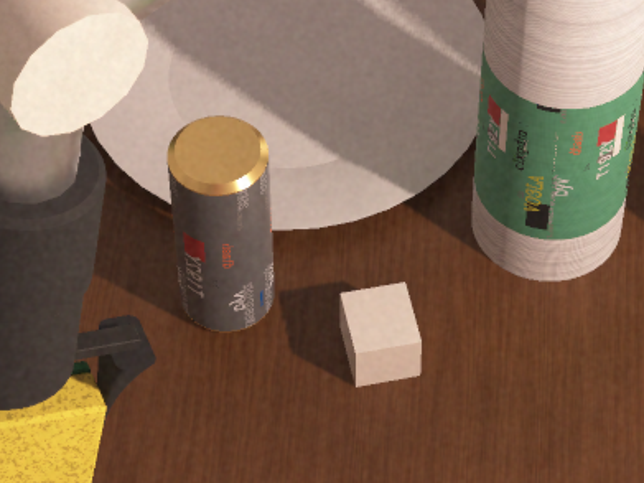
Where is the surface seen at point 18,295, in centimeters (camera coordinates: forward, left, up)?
(92.7, 11.4, -2.1)

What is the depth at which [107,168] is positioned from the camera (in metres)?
1.442

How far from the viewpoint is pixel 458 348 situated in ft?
4.475

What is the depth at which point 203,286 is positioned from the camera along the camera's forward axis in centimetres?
133.5

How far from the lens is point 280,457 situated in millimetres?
1323

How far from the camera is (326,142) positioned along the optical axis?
1.447 metres

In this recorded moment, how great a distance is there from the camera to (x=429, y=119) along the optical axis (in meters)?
1.449

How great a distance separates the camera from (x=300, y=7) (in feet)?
4.956

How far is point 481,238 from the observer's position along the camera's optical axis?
139.8 centimetres

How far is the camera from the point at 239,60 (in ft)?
4.874

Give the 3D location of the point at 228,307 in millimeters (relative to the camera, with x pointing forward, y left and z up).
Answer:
(1348, 52, -36)
